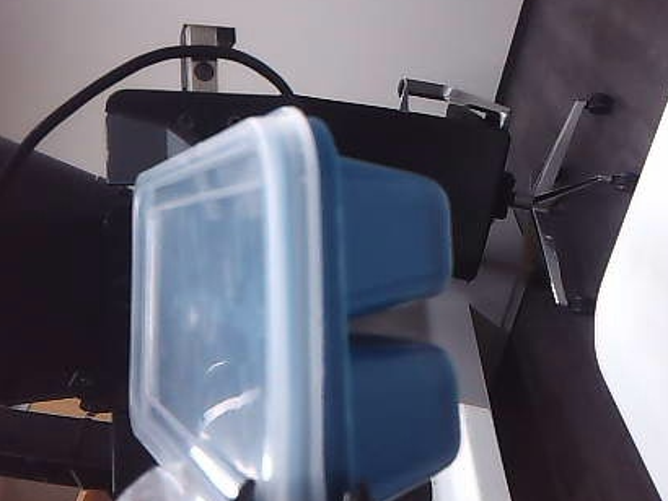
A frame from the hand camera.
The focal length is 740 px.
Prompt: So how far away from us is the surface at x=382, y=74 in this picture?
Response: Roughly 3.45 m.

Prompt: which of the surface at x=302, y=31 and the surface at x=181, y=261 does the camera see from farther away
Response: The surface at x=302, y=31.

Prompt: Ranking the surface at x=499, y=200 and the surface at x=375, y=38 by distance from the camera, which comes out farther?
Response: The surface at x=375, y=38.

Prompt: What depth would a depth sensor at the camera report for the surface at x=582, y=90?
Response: Roughly 2.57 m.

